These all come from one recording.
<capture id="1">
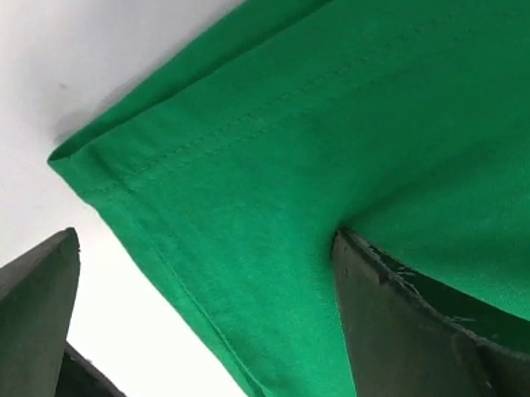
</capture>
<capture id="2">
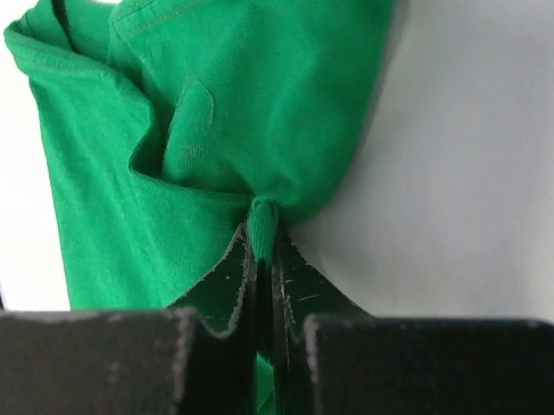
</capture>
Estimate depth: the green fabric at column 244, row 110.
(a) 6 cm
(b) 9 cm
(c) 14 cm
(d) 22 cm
c

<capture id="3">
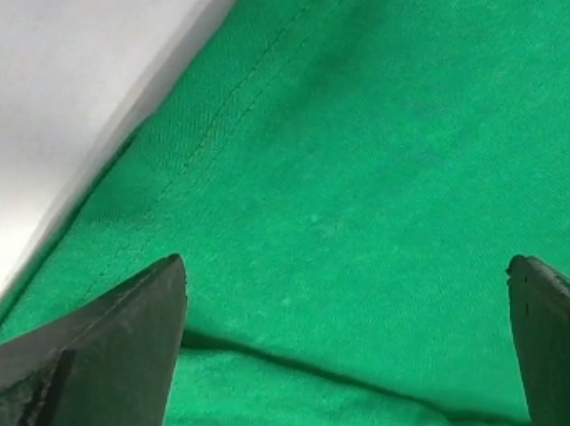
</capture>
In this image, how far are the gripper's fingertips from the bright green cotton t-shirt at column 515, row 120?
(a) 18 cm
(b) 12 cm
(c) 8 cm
c

